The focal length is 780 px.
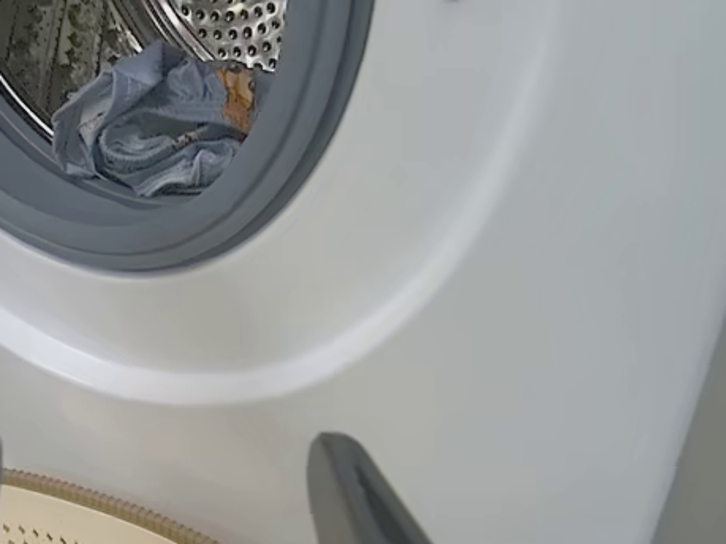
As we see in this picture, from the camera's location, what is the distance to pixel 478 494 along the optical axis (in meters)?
0.354

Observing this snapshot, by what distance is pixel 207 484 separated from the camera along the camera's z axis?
43.3 cm

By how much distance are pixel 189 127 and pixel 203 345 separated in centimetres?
12.9

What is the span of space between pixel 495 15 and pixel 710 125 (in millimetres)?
69

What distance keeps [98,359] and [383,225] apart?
20.9cm

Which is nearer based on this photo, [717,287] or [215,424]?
[717,287]

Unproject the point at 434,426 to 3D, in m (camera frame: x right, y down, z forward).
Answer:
(0.029, 0.066, 0.343)

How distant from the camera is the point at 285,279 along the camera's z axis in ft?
1.173

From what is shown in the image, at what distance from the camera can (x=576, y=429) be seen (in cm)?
31.7

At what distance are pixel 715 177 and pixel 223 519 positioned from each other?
12.21 inches

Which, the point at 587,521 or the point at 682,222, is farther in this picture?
the point at 587,521

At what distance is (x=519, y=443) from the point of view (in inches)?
13.05

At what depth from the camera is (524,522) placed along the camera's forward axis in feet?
1.155

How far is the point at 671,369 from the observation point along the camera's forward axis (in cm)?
29.0

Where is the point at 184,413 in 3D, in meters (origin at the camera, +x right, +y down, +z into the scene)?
(-0.094, 0.077, 0.410)

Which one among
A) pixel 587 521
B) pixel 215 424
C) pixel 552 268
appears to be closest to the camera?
pixel 552 268

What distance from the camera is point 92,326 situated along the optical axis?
0.431m

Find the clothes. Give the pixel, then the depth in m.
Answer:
[147,128], 0.428 m
